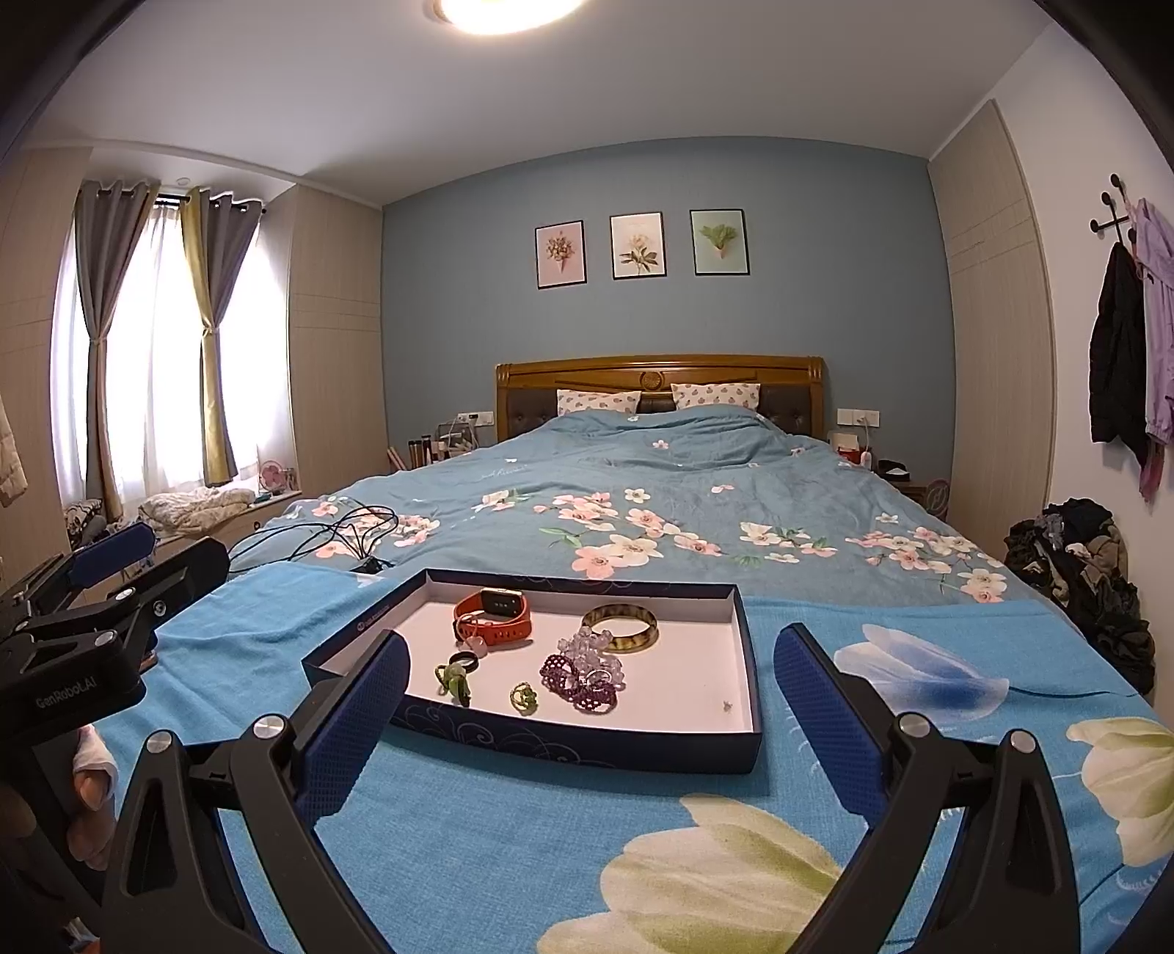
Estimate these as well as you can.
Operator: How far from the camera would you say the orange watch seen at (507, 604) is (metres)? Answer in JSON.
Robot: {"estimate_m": 0.385}
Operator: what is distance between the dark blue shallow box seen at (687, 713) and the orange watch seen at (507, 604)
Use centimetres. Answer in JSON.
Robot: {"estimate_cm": 19.0}
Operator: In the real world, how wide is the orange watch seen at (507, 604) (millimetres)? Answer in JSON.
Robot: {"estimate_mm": 63}
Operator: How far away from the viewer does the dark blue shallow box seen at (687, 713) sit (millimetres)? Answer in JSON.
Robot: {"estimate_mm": 256}
